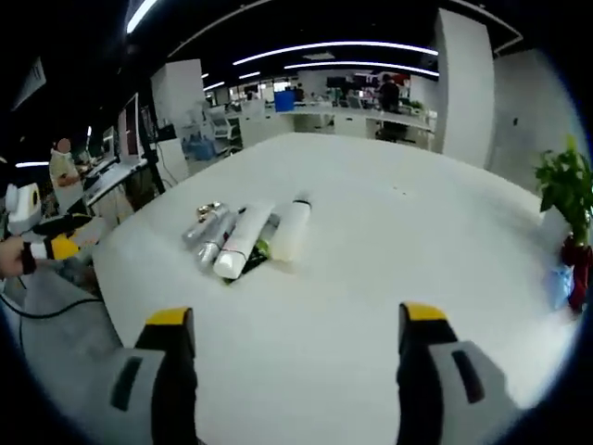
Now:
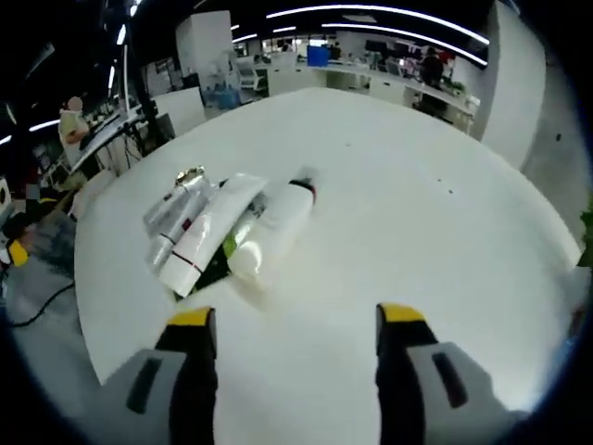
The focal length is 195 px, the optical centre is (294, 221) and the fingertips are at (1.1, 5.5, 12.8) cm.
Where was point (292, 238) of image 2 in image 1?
[302, 238]
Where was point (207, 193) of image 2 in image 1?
[230, 218]
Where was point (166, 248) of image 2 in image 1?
[213, 250]
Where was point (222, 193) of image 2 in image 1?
[248, 214]
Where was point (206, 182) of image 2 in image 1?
[227, 210]
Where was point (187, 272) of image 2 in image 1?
[239, 260]
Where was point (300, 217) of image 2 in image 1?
[305, 224]
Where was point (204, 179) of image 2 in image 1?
[225, 208]
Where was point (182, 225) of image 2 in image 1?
[223, 235]
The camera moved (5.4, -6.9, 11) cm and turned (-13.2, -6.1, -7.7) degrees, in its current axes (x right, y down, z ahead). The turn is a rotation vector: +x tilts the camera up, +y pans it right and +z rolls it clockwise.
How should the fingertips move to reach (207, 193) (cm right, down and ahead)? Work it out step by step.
Same point in image 1: (230, 218)
Lens distortion: too large to triangulate
Depth ≈ 28.3 cm
Right of the camera ≈ -13.9 cm
Down from the camera ≈ -4.4 cm
From the fingertips = (right, down, depth) - fingertips = (-13.9, -4.4, 28.3) - (1.1, 5.5, 12.8) = (-15.0, -9.9, 15.5) cm
Between the fingers? no
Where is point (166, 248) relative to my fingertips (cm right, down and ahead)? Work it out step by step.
Same point in image 1: (213, 250)
Lens distortion: too large to triangulate
Depth ≈ 19.4 cm
Right of the camera ≈ -15.4 cm
Down from the camera ≈ 3.3 cm
From the fingertips = (right, down, depth) - fingertips = (-15.4, 3.3, 19.4) - (1.1, 5.5, 12.8) = (-16.5, -2.2, 6.6) cm
Between the fingers? no
